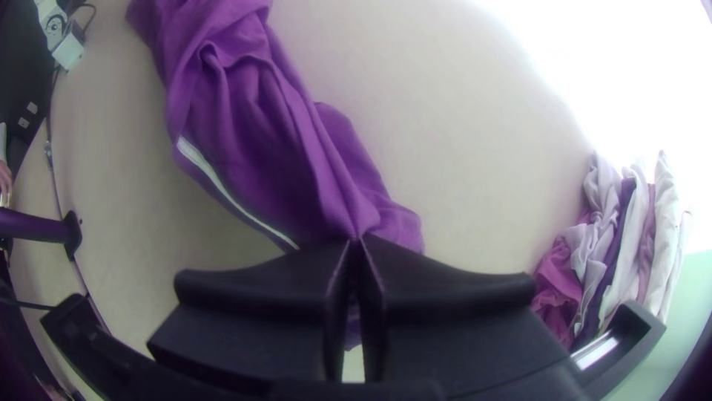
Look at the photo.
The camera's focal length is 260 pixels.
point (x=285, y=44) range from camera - 260 millimetres.
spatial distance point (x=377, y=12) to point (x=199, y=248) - 349 millimetres.
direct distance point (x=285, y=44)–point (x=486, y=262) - 331 millimetres.
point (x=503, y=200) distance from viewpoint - 258 millimetres.
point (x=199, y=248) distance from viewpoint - 193 millimetres.
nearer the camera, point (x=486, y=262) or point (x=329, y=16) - Point (x=486, y=262).
